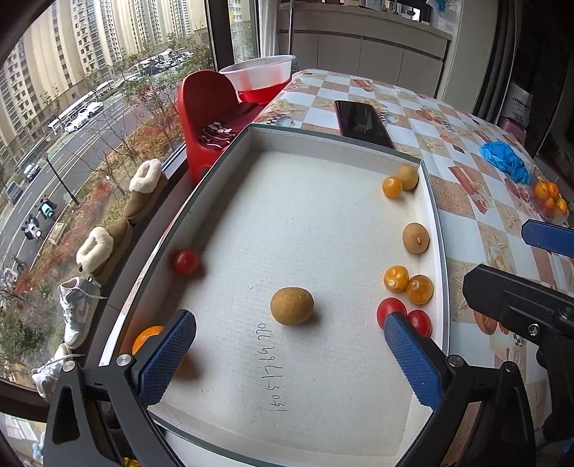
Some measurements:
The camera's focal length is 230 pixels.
From the viewpoint of this photo, pixel (389, 305) is 0.14 m away.
For pixel (203, 92) versus pixel (340, 341), closer to the camera is pixel (340, 341).
Pixel (428, 179) lies at roughly 0.20 m from the camera.
The 3D distance between pixel (148, 201) and pixel (340, 341) comes to 0.81 m.
